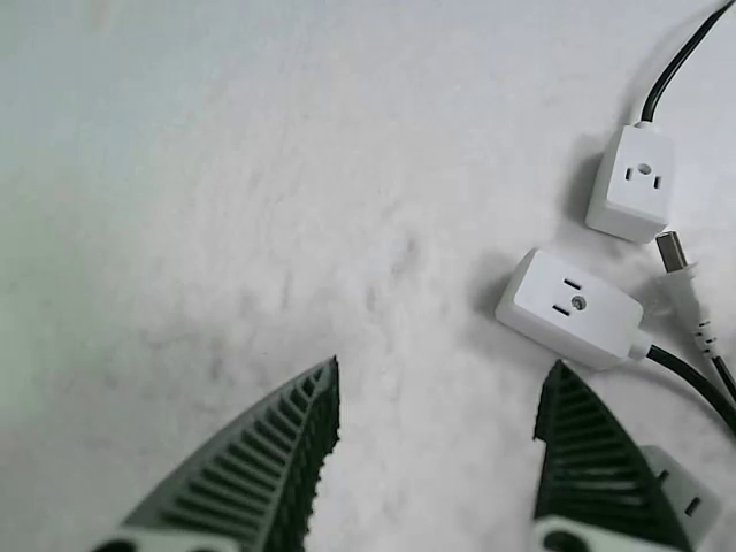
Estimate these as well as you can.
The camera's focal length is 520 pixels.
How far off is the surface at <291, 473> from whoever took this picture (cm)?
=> 9.4 centimeters.
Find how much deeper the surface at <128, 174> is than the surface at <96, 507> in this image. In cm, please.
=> 5.6 centimeters farther.
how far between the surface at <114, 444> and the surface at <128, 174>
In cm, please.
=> I'd say 12.2 centimeters.
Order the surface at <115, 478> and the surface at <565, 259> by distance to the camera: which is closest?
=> It looks like the surface at <115, 478> is nearer.
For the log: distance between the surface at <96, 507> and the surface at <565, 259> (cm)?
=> About 21.0 centimeters apart.
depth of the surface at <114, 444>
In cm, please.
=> 19.7 centimeters, roughly.
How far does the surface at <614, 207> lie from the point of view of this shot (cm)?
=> About 21.7 centimeters.
